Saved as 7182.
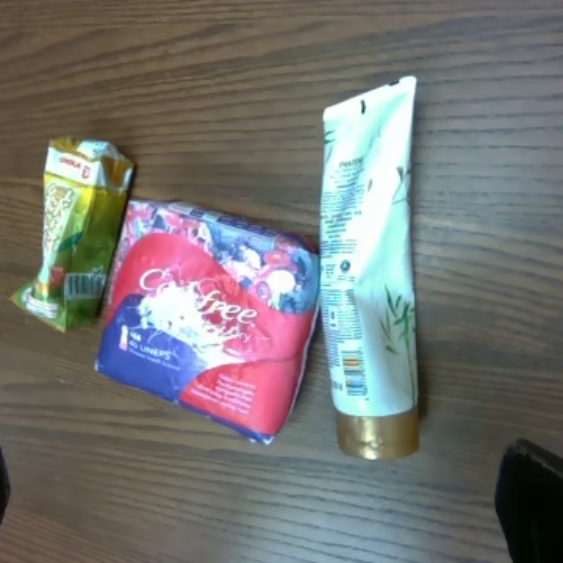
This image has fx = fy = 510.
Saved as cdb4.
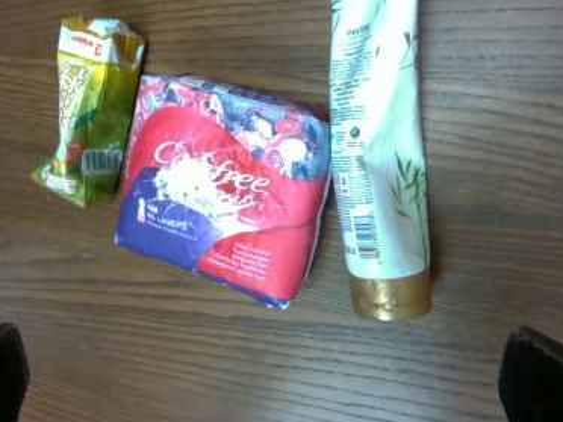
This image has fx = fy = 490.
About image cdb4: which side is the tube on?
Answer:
right
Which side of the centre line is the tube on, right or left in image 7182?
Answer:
right
